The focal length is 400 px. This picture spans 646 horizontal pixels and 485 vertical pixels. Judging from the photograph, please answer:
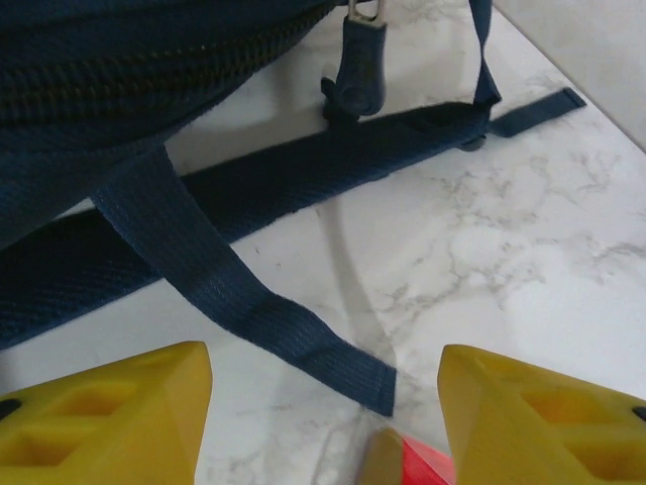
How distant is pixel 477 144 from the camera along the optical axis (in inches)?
11.97

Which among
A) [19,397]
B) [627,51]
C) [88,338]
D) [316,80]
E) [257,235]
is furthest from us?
[627,51]

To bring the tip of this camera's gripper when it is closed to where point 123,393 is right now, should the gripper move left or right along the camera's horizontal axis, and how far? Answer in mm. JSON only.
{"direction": "left", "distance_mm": 37}

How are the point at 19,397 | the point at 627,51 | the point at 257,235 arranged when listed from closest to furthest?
the point at 19,397 < the point at 257,235 < the point at 627,51

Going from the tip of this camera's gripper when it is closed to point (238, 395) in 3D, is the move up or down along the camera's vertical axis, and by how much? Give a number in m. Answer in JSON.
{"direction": "down", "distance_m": 0.042}

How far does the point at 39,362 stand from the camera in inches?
6.69

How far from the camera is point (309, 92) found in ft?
0.96

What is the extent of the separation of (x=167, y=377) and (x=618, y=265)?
1.052 ft

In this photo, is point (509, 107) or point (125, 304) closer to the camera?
point (125, 304)

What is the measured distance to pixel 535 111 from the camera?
0.35m

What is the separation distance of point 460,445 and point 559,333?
0.651 ft

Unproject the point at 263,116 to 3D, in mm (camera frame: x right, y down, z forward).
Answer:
(-40, -85, 272)

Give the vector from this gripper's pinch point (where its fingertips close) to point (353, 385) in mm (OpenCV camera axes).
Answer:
(14, 39, 91)

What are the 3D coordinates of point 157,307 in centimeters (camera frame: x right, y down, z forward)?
(-8.0, 3.3, 19.3)

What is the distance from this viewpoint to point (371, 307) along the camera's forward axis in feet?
0.72

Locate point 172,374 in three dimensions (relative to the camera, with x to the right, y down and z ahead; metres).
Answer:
(-0.028, 0.025, 0.074)

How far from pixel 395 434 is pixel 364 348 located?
4.4cm

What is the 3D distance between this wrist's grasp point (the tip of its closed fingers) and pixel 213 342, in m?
0.11

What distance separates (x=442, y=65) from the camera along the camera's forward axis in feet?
1.16

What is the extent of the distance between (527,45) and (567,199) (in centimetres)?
20.2

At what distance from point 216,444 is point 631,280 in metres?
0.29

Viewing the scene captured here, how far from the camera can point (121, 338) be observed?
0.18m

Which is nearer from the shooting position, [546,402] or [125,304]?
[546,402]

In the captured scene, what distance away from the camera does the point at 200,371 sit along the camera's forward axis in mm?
87

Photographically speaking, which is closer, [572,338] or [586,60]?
[572,338]

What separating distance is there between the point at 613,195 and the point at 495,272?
0.512 ft

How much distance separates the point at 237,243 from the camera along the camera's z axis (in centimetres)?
22.1
